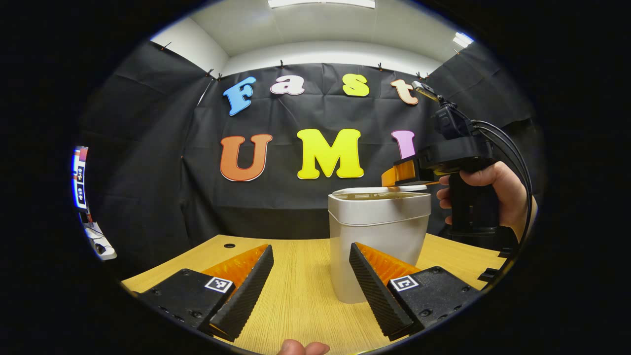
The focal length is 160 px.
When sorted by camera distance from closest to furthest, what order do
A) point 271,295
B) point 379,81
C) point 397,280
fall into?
point 397,280
point 271,295
point 379,81

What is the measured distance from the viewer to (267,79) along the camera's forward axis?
837 mm

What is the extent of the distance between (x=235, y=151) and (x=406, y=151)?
0.96 meters

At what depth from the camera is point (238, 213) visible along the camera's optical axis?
0.73 metres

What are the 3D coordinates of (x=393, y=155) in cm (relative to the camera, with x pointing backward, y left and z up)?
(-79.4, -44.6, 16.2)

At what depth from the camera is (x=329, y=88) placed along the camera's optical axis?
83.3cm

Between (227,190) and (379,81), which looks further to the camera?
(379,81)

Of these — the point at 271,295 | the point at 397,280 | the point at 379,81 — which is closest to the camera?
the point at 397,280

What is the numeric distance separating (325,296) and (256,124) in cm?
93.0

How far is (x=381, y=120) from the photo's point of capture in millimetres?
814

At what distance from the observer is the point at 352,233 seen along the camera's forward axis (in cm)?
23.0

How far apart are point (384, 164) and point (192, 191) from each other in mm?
1088

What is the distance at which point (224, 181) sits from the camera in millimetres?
744

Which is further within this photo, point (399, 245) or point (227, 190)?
point (227, 190)

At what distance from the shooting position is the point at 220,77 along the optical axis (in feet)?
2.68

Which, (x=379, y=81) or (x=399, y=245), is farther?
(x=379, y=81)

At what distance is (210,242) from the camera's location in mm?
546

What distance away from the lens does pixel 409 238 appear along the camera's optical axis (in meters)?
0.23

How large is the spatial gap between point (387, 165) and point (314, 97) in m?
0.62

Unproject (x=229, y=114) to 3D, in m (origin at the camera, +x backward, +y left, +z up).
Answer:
(-0.806, 0.522, 0.472)

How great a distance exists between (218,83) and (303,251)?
1366 millimetres

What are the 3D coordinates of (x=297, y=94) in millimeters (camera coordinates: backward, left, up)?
(-829, 100, 593)

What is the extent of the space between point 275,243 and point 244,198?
297mm
